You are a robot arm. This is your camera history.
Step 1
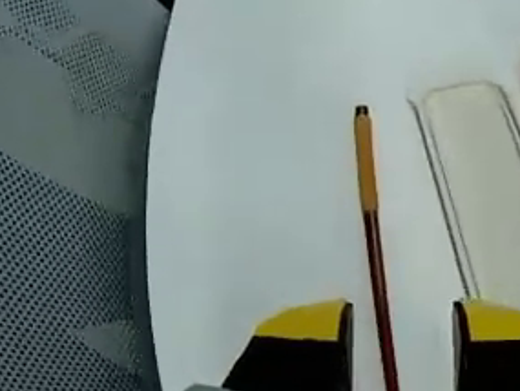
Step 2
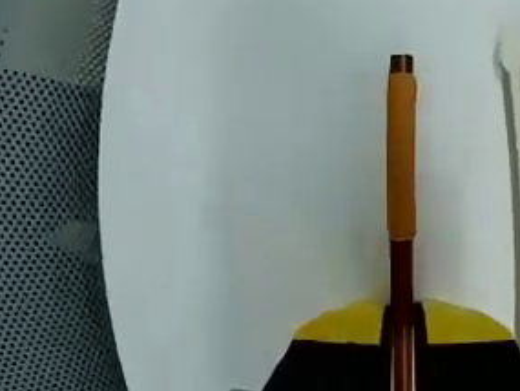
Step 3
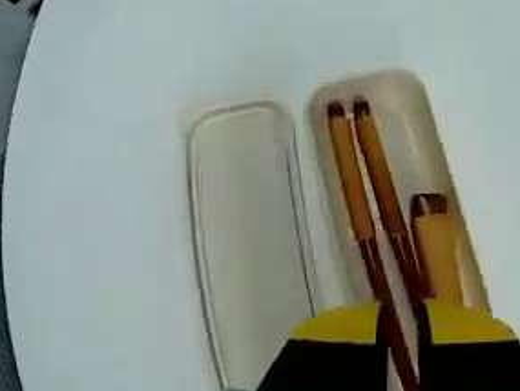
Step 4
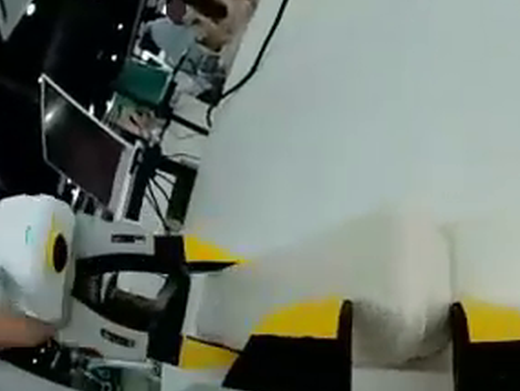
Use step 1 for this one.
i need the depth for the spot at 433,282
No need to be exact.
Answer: The distance between the camera and the spot at 433,282 comes out to 17cm.
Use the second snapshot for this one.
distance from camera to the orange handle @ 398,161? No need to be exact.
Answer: In camera coordinates, the orange handle @ 398,161 has a depth of 11cm.
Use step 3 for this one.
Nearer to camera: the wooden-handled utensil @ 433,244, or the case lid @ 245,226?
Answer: In the comparison between the wooden-handled utensil @ 433,244 and the case lid @ 245,226, the closer to the camera is the wooden-handled utensil.
